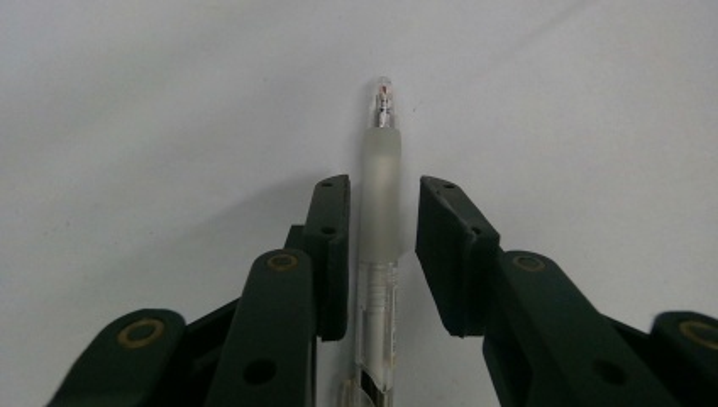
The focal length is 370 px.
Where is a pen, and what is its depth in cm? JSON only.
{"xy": [375, 343], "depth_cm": 9.5}
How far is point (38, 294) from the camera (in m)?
0.099
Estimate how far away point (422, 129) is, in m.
0.118
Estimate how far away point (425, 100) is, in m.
0.118
